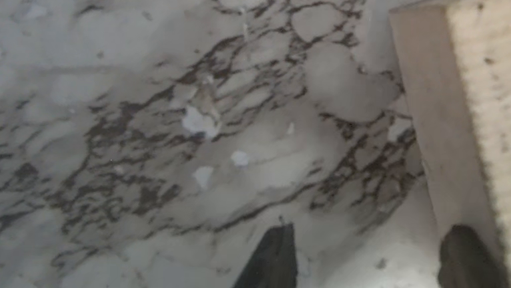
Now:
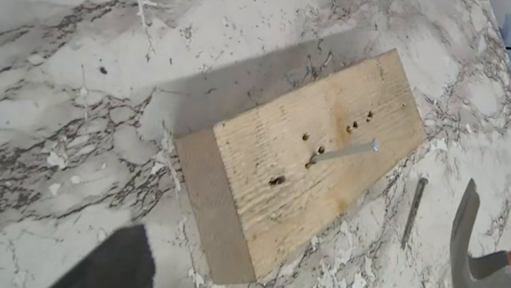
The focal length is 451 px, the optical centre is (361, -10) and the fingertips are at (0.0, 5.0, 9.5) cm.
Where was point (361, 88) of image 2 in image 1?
out of view
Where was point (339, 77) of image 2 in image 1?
out of view
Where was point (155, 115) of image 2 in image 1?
[385, 19]
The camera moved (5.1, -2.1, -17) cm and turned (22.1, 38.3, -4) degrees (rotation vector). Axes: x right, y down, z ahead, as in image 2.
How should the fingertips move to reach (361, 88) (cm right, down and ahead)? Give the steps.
In image 1: out of view, so can't triangulate
Depth ≈ 34.5 cm
Right of the camera ≈ 0.0 cm
Down from the camera ≈ 7.0 cm
From the fingertips = (right, down, depth) − fingertips = (0.0, 7.0, 34.5) − (0.0, 5.0, 9.5) = (0.0, 2.0, 25.0) cm
Between the fingers? no
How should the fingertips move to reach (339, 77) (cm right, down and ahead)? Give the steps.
In image 1: out of view, so can't triangulate
Depth ≈ 33.0 cm
Right of the camera ≈ -1.6 cm
Down from the camera ≈ 6.0 cm
From the fingertips = (right, down, depth) − fingertips = (-1.6, 6.0, 33.0) − (0.0, 5.0, 9.5) = (-1.6, 1.0, 23.5) cm
Between the fingers? no
